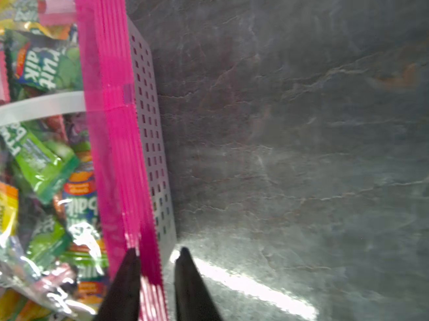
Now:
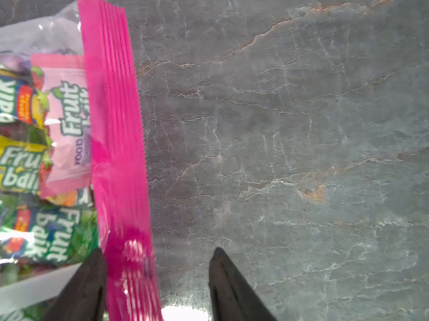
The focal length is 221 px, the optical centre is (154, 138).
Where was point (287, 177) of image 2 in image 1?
[352, 63]
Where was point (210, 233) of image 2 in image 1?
[246, 143]
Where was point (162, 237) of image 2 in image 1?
[196, 149]
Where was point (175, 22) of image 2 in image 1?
out of view
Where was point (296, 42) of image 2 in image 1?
out of view
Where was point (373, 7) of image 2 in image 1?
out of view
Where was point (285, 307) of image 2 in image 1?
[345, 229]
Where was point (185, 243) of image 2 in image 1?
[220, 154]
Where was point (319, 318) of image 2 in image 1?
[402, 247]
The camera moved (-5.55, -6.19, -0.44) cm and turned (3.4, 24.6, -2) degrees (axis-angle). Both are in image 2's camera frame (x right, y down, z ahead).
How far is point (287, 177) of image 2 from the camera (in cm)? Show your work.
Same point in image 1: (352, 63)
Lens distortion: small, but non-square pixels can throw off triangulation
Estimated depth: about 18.6 cm
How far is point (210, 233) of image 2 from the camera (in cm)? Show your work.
Same point in image 1: (246, 143)
Lens distortion: small, but non-square pixels can throw off triangulation
Estimated depth: about 19.2 cm
